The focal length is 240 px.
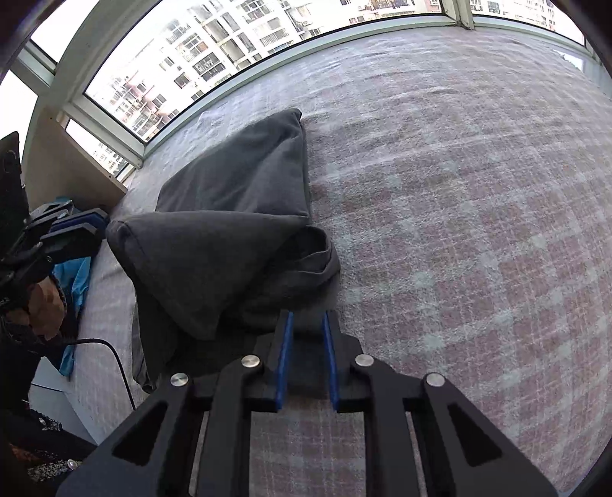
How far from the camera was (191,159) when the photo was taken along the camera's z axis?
0.355 meters

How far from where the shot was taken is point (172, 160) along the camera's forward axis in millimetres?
408

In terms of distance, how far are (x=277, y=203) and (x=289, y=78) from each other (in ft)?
1.037

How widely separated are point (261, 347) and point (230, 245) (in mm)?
72

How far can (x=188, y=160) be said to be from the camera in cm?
35.9

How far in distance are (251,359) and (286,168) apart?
0.164 m

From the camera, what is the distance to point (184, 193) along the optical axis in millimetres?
247

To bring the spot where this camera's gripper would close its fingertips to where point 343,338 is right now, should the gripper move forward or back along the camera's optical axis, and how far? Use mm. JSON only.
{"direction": "back", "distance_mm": 35}

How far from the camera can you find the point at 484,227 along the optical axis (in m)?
0.126

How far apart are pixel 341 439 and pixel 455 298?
0.114 m

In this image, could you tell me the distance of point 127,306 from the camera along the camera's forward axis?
29.0 cm

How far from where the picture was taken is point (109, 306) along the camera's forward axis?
0.335 meters

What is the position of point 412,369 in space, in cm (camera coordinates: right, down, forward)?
(6.3, 6.7, 11.7)

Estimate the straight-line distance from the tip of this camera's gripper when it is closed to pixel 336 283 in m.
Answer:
0.039

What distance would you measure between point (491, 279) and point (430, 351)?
0.195ft

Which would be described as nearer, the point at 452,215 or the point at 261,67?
the point at 452,215

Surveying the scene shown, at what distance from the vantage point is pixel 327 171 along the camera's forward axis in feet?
0.661

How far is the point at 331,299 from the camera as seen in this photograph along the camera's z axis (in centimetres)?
15.5

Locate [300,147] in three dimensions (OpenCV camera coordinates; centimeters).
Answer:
(-0.6, -10.5, 21.1)

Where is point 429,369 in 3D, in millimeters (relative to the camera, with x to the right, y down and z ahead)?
(72, 67, 112)

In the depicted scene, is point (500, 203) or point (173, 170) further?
point (173, 170)

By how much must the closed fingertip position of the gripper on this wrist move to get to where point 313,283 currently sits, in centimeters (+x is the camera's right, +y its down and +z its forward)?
(0.4, -1.8, 2.3)

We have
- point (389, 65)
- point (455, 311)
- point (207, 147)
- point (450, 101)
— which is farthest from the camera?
point (207, 147)

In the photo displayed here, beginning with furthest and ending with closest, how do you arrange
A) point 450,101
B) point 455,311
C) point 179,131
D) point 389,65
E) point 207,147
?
point 179,131, point 207,147, point 389,65, point 450,101, point 455,311

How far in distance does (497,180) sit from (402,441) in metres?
0.184

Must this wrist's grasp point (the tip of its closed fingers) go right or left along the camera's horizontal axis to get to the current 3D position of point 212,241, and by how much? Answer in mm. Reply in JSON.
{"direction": "left", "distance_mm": 58}

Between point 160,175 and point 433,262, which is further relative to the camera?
point 160,175
